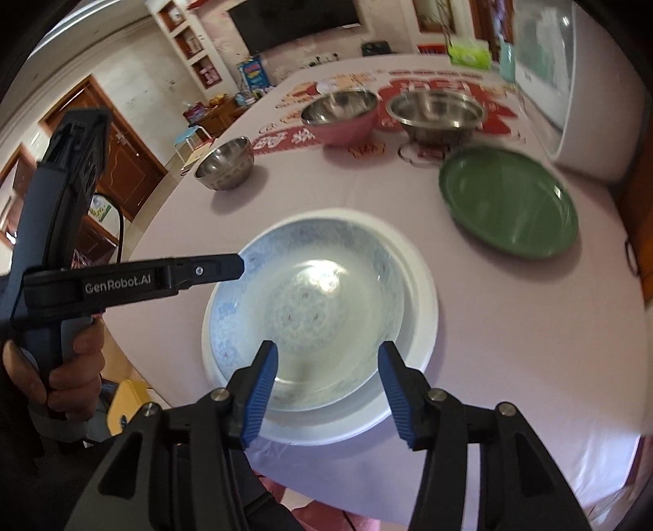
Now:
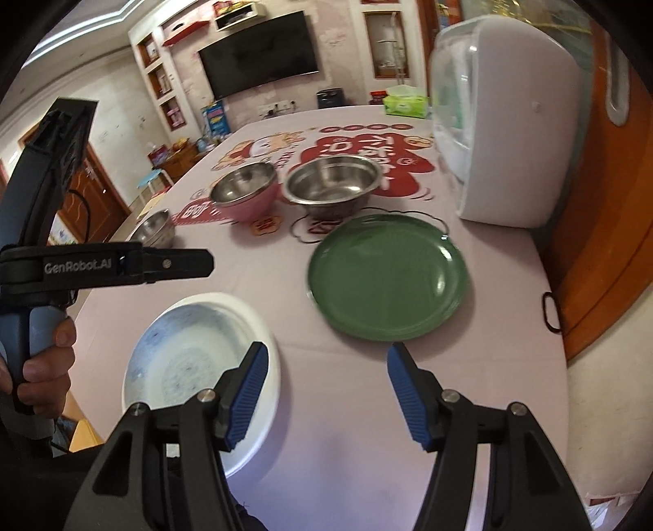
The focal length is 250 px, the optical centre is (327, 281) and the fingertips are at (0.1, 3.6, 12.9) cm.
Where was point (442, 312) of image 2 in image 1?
[561, 241]
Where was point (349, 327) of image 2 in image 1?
[493, 241]
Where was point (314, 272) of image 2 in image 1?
[445, 189]
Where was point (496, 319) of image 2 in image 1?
[597, 255]
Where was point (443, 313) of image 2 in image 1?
[562, 242]
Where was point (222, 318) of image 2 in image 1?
[352, 232]
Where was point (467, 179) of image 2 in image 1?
[566, 126]
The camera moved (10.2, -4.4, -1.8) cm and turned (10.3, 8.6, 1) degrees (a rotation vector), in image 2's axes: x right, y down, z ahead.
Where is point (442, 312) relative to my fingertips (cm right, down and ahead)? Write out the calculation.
In image 1: (561, 241)
Lens distortion: too large to triangulate
Depth by eye ≈ 22.0 cm
Right of the camera ≈ 10.9 cm
Down from the camera ≈ 3.0 cm
From the fingertips = (right, down, depth) − fingertips = (10.9, 3.0, 22.0) − (0.1, 3.6, 12.9) = (10.8, -0.6, 9.1) cm
Would closing now pinch that exact spot? no
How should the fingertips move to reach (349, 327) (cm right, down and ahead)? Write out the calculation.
In image 1: (493, 241)
Lens distortion: too large to triangulate
Depth by eye ≈ 23.2 cm
Right of the camera = (x − centre x) × depth ÷ focal length = (349 − 327) × 23.2 ÷ 250 = 2.0 cm
Down from the camera = (y − centre y) × depth ÷ focal length = (327 − 281) × 23.2 ÷ 250 = 4.3 cm
From the fingertips = (right, down, depth) − fingertips = (2.0, 4.3, 23.2) − (0.1, 3.6, 12.9) = (1.9, 0.7, 10.3) cm
Would closing now pinch that exact spot? no
